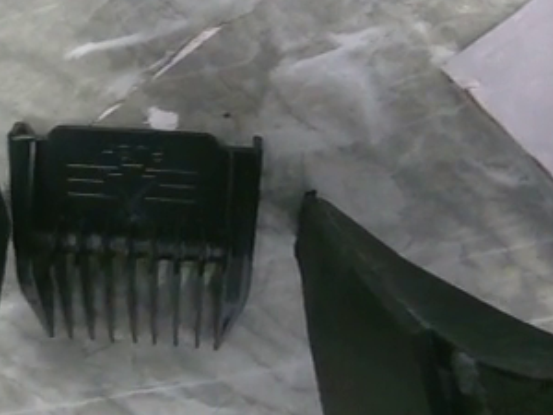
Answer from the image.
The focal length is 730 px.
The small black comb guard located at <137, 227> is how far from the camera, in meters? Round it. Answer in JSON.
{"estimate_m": 0.14}
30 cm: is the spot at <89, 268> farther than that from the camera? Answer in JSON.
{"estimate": false}
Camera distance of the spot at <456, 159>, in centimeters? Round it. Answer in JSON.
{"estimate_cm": 15}
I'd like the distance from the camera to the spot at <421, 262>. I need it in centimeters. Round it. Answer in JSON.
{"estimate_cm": 16}
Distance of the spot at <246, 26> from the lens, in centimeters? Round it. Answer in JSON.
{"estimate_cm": 14}
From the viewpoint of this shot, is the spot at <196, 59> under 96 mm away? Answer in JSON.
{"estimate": false}
